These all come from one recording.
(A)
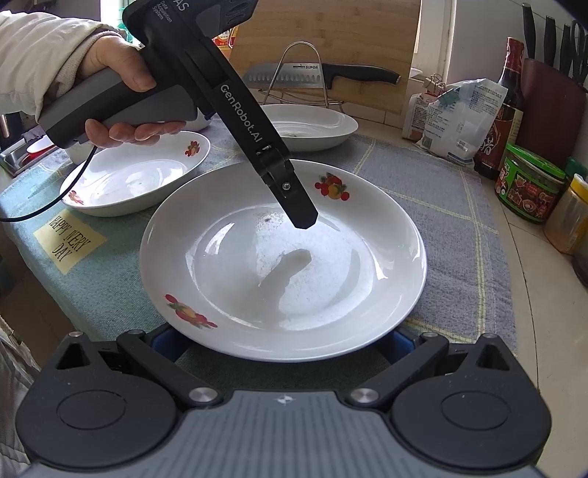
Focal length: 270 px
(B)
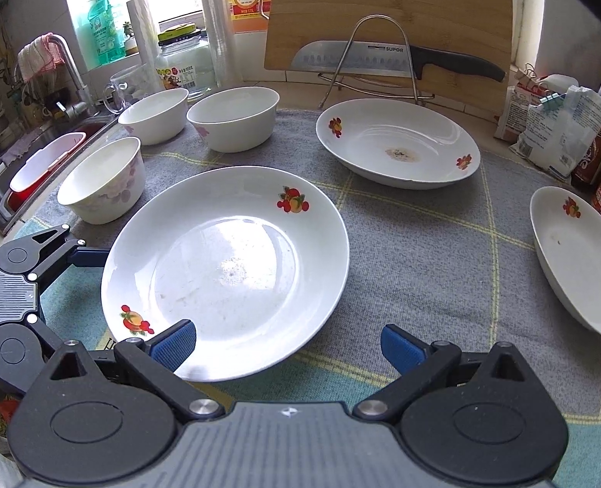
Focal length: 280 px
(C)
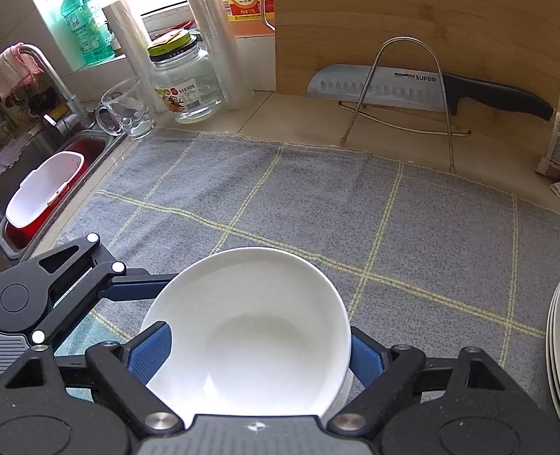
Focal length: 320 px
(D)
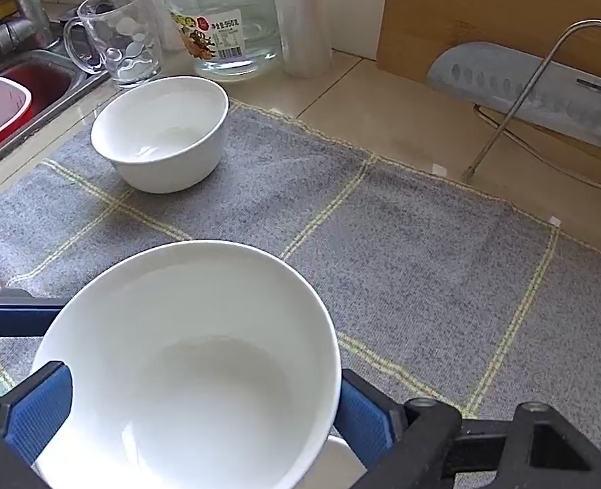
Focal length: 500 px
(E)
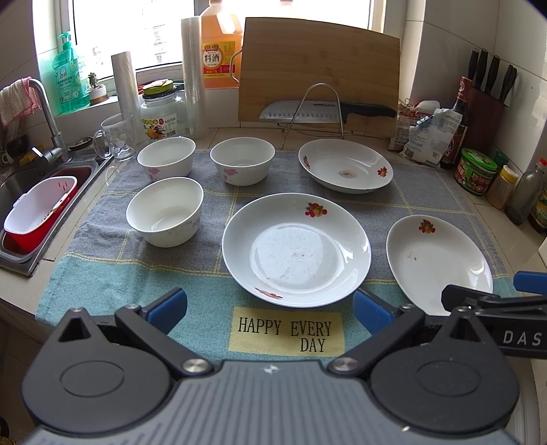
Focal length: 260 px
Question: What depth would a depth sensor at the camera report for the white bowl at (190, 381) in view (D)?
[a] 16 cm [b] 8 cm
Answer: [a] 16 cm

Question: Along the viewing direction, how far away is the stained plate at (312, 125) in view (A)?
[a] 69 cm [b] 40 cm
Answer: [b] 40 cm

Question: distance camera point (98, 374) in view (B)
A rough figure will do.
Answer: 6 cm.

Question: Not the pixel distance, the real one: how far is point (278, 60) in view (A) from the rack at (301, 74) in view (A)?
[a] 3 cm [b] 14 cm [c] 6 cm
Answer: [c] 6 cm

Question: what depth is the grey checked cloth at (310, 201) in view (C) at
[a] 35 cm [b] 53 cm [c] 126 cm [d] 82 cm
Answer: [a] 35 cm

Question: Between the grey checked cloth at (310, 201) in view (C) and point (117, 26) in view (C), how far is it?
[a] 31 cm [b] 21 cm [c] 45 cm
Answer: [c] 45 cm

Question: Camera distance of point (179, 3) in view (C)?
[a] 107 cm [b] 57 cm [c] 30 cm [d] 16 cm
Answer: [b] 57 cm

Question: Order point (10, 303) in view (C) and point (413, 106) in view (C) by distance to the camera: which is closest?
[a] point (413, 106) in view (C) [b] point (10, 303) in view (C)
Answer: [b] point (10, 303) in view (C)

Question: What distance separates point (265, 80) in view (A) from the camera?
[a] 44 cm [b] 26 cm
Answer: [a] 44 cm

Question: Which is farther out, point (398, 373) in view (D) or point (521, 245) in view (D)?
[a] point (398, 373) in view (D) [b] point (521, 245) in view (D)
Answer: [b] point (521, 245) in view (D)

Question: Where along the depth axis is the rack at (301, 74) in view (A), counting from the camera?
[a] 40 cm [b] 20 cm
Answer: [a] 40 cm

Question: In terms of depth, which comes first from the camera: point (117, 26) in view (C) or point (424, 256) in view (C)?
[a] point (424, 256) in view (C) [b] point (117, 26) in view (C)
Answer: [a] point (424, 256) in view (C)

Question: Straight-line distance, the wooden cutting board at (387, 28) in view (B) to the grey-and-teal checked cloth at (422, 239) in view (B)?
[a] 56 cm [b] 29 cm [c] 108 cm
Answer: [b] 29 cm

